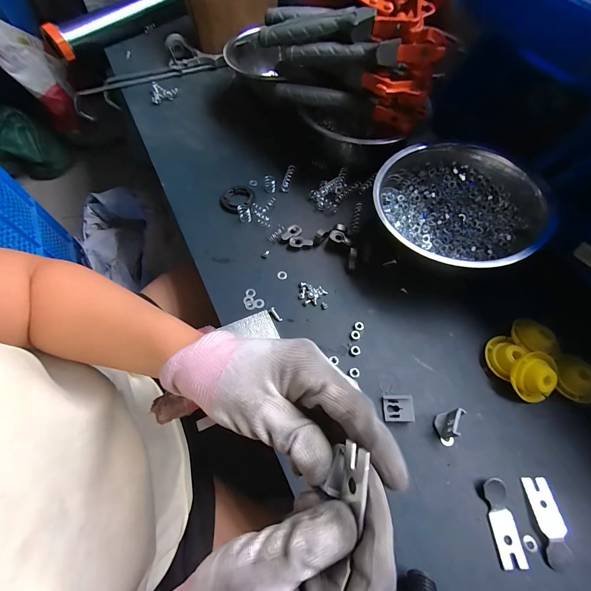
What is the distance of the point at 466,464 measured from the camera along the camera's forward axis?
0.915ft

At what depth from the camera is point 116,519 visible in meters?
0.245

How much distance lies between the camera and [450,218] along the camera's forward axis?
1.266ft

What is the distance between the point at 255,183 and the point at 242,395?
35.6 cm

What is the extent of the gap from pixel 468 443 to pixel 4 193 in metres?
1.002

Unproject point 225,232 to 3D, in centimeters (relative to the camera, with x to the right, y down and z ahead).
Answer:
(-9.5, -8.6, 40.7)

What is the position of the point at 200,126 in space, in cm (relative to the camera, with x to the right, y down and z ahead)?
(-15.9, -28.1, 50.0)

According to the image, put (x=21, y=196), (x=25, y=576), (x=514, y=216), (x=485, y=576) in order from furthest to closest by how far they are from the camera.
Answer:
(x=21, y=196) > (x=514, y=216) > (x=485, y=576) > (x=25, y=576)

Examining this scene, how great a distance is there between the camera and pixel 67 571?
0.187 meters

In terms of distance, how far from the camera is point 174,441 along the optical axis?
1.199 ft

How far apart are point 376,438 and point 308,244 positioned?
0.906ft

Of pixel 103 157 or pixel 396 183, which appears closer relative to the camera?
pixel 396 183

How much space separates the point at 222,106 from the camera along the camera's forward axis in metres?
0.507

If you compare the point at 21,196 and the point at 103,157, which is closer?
the point at 21,196

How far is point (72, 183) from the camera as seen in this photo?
1439 mm

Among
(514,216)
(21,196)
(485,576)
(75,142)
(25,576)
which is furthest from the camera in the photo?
(75,142)

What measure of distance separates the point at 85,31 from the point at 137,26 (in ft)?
0.361

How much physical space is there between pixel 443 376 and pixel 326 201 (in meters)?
0.268

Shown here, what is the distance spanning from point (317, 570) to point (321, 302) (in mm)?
250

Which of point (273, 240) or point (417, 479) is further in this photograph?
point (273, 240)

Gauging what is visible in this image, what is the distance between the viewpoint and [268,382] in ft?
0.575

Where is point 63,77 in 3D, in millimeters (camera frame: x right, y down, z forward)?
(-878, -824, 1139)

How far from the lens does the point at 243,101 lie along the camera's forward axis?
0.494 metres
